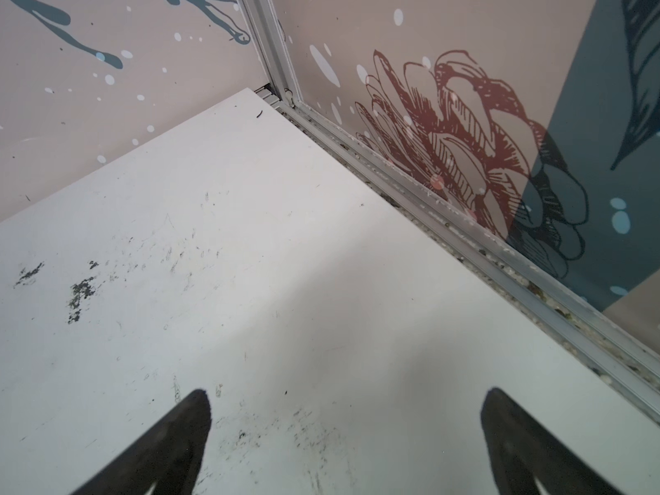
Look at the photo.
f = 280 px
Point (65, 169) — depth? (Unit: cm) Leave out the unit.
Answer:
41.6
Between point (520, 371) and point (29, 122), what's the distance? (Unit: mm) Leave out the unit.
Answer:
581
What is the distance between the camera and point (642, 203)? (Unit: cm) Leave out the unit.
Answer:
14.3
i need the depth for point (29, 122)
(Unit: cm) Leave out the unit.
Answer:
37.3
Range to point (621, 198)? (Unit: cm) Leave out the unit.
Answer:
15.0
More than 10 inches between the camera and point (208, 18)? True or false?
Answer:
true
